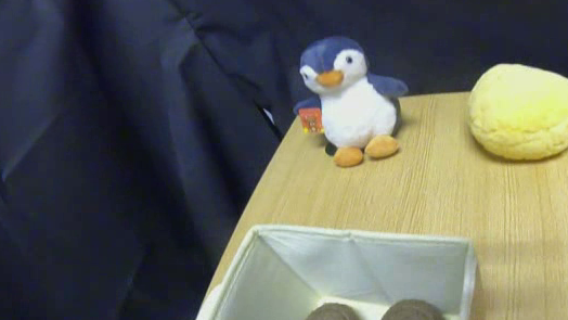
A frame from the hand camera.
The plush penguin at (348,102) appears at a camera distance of 0.549 meters.
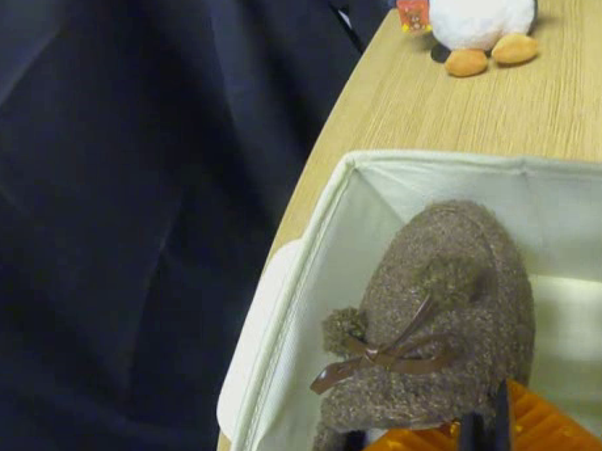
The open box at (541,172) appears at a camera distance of 0.161 meters.
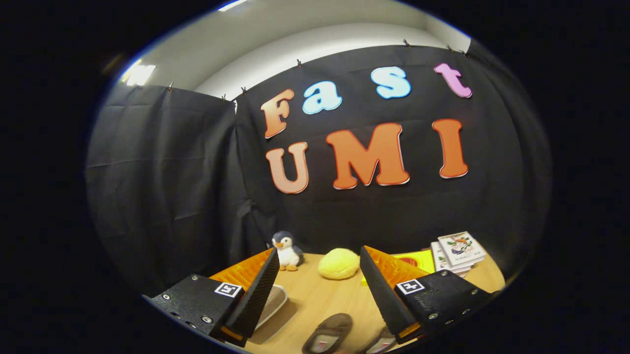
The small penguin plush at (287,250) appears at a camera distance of 0.694 meters.
